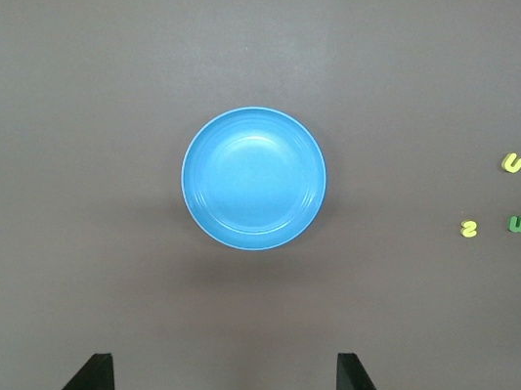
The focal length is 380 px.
Say whether the arm needs to shift left or right to align with the blue plate at pixel (254, 191). Right
How far from the camera would you say the blue plate at pixel (254, 191) is (cm)? Roughly is fine. Write numbers in words. Fifty-four centimetres
Along the gripper frame's vertical axis, how far is the blue plate at pixel (254, 191) from where the gripper points (cm)? Roughly is fine. Write numbers in words. Up: seven centimetres
